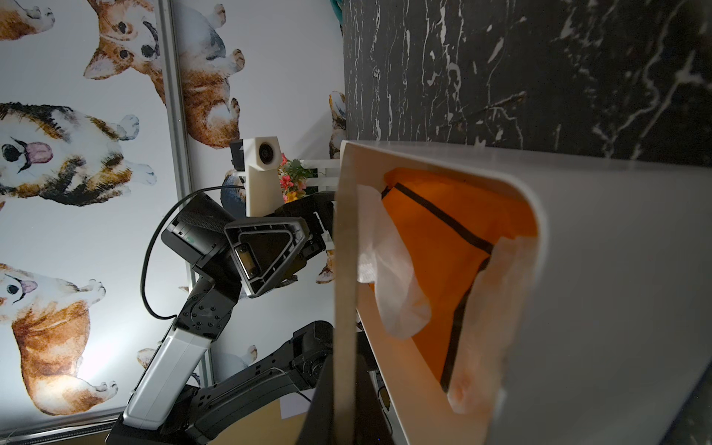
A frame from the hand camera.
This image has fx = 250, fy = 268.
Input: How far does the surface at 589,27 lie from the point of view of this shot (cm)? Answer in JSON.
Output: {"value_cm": 12}
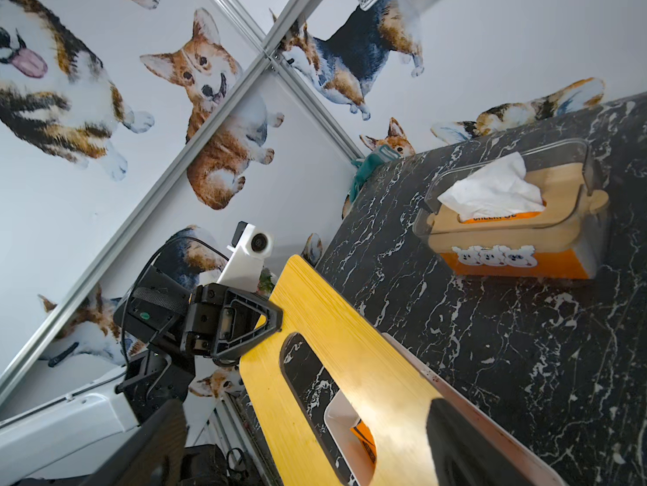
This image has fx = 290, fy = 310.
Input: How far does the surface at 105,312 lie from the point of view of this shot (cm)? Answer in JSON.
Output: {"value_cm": 61}
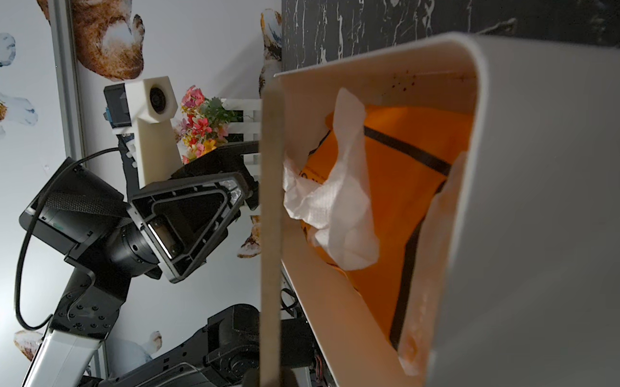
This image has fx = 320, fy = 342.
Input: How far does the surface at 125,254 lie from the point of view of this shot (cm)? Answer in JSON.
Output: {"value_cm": 30}
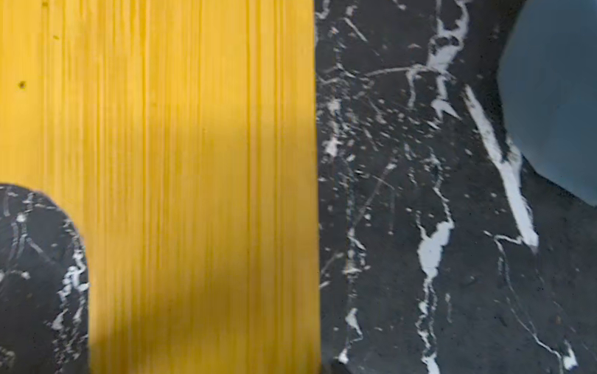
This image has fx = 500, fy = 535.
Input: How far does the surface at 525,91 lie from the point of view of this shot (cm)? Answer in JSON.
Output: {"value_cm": 24}
